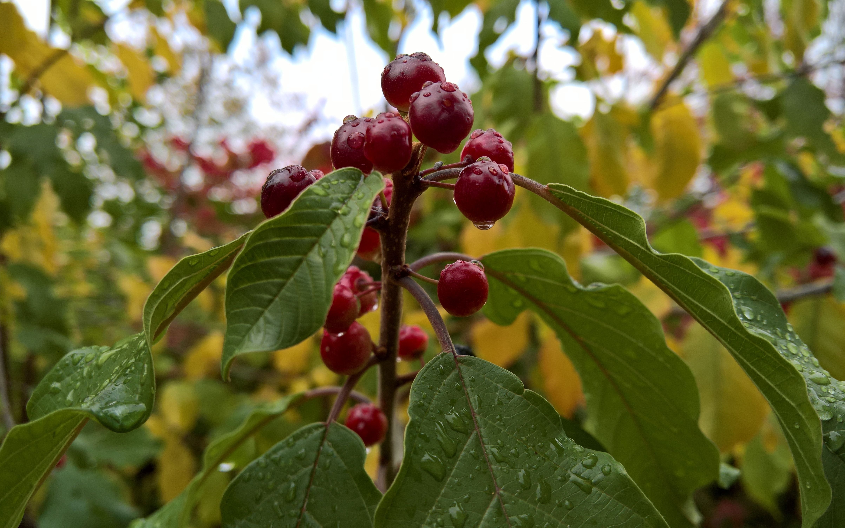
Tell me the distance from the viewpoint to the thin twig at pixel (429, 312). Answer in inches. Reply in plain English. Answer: The depth at the thin twig at pixel (429, 312) is 2.8 inches.
